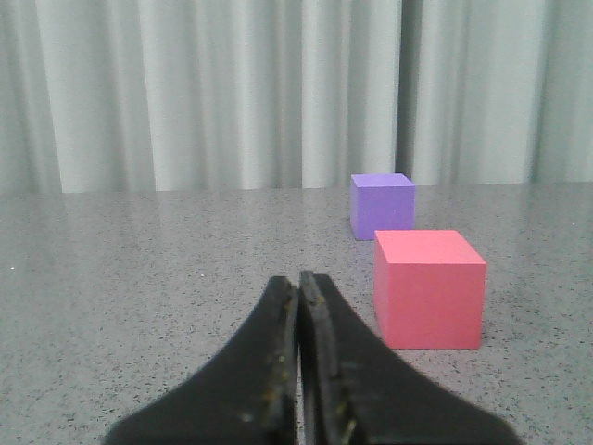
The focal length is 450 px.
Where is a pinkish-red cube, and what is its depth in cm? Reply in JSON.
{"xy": [429, 271], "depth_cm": 28.1}
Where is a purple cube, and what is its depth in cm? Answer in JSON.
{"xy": [382, 198], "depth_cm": 47.7}
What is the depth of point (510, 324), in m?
0.32
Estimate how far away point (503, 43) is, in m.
0.68
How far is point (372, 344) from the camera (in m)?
0.08
